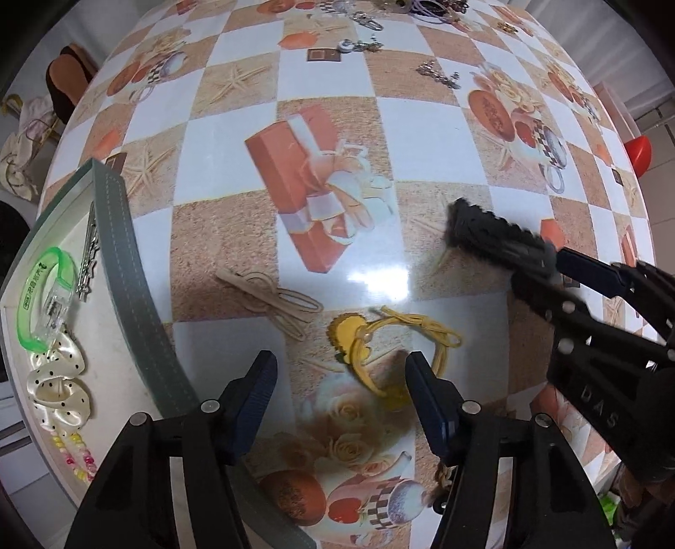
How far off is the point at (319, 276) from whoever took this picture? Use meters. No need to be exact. 0.13 meters
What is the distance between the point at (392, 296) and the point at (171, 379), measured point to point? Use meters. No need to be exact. 0.12 meters
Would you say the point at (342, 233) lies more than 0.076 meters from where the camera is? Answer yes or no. yes
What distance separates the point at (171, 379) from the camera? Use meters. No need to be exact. 0.10 meters
